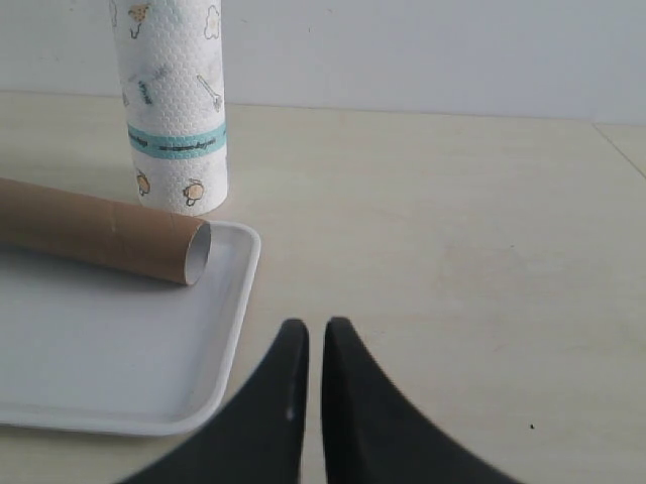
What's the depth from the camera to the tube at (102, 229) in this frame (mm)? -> 357 mm.
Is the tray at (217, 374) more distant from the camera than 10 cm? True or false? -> True.
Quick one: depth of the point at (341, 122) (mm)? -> 638 mm.
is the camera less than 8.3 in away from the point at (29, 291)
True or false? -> False.
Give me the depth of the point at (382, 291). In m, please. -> 0.380 m.
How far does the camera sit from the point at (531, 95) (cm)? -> 64.6 cm.
